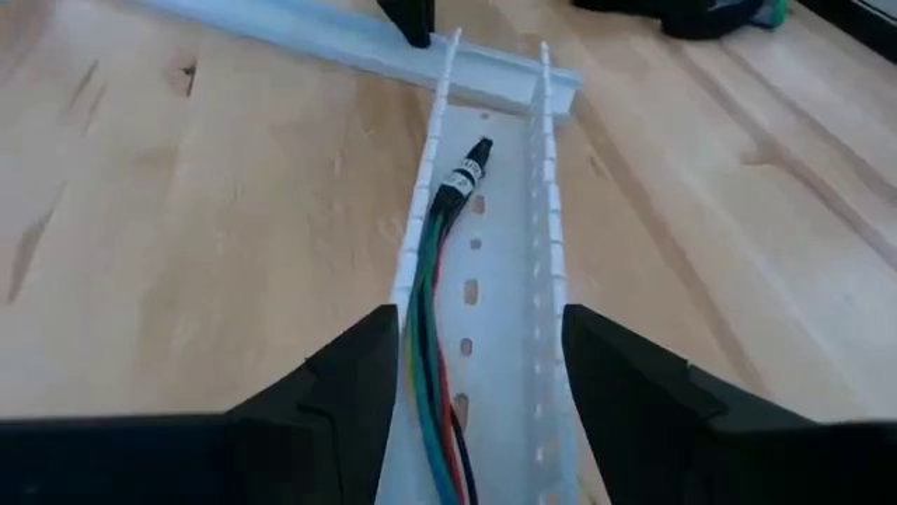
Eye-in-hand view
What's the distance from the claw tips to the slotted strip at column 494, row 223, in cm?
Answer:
10.4 centimetres
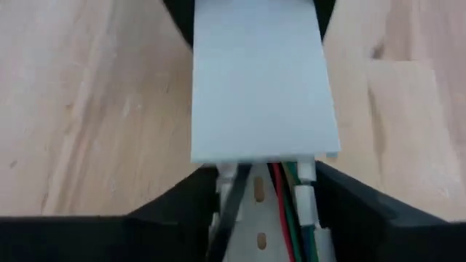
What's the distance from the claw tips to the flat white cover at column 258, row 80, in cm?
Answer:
4.6 centimetres
